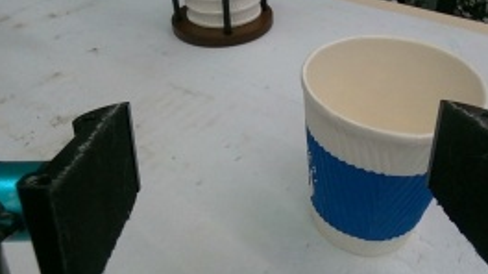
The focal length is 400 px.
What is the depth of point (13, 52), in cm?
40.5
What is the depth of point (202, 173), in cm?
26.2
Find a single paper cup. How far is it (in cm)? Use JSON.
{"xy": [387, 152], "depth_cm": 15.0}
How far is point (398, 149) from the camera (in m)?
0.147
